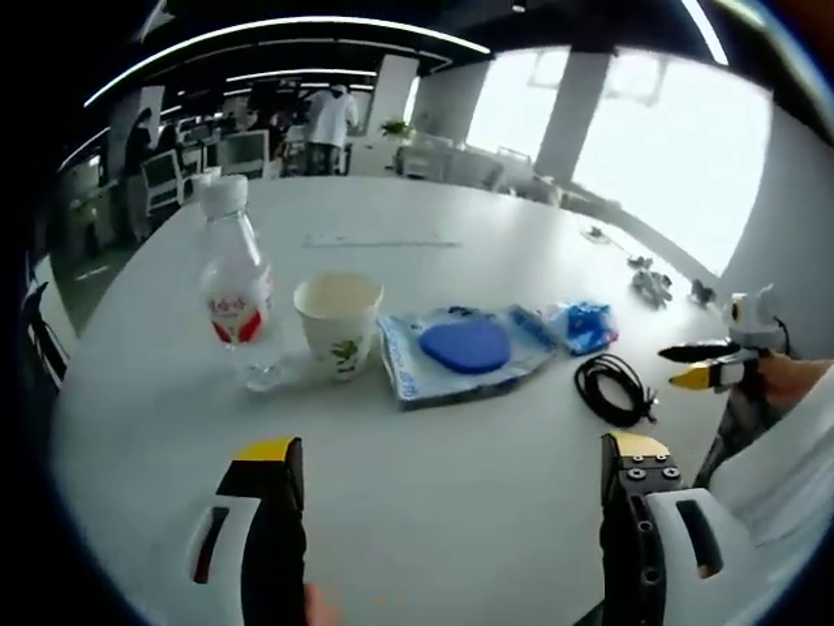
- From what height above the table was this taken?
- 0.21 metres.
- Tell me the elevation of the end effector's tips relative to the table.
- 0.10 metres.
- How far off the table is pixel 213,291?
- 0.11 metres.
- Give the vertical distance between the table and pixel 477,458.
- 0.00 metres.
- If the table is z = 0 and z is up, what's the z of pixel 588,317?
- 0.03 metres.
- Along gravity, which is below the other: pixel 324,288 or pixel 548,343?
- Pixel 548,343.
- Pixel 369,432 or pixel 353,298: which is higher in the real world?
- Pixel 353,298.
